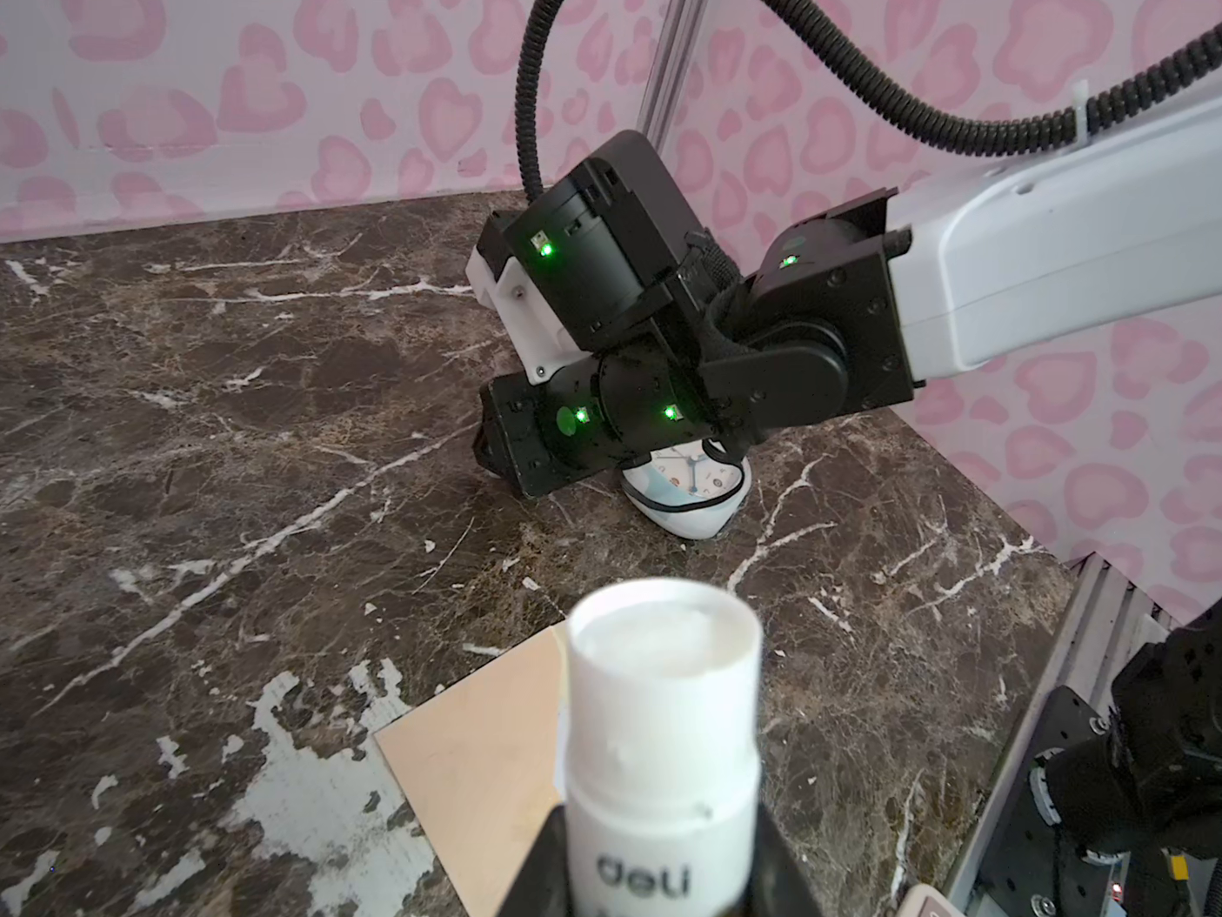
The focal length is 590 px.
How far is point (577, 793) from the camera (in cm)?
7.0
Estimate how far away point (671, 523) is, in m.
0.43
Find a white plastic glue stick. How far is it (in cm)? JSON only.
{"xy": [679, 708], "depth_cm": 6.4}
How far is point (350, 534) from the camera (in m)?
0.36
